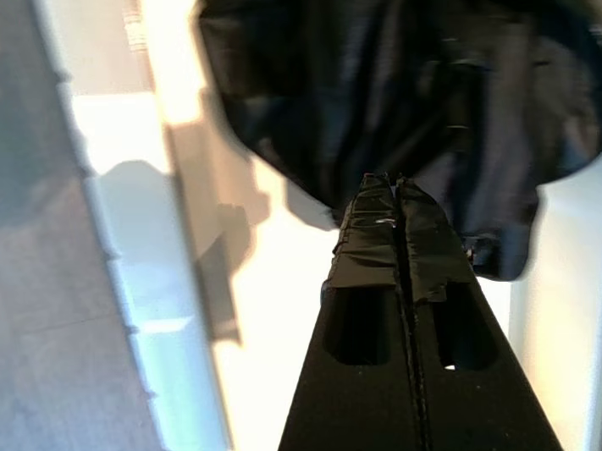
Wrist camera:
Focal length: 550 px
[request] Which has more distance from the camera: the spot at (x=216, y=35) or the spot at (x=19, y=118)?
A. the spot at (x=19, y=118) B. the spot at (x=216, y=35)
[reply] A
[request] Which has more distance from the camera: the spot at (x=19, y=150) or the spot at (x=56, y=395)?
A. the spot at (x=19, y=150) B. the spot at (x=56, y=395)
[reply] B
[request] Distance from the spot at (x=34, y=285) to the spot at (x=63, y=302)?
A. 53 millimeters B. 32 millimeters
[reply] B
